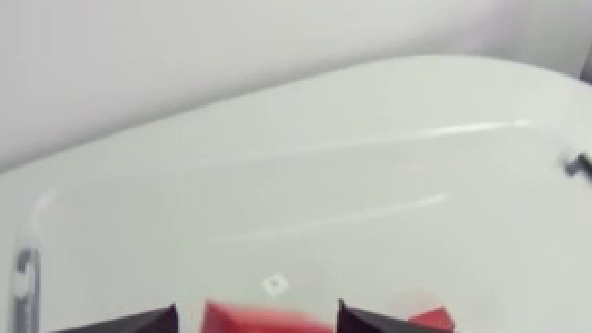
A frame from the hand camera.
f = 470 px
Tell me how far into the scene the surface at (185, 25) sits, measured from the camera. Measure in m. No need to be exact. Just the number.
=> 0.50
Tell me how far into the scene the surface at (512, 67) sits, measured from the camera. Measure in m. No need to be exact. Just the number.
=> 0.76
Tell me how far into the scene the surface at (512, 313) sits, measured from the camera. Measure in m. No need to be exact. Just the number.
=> 0.36
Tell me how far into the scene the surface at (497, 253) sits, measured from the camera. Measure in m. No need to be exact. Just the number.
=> 0.41
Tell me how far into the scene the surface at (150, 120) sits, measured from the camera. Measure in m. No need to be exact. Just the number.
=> 0.55
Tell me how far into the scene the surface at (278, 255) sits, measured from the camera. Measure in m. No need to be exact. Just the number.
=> 0.39
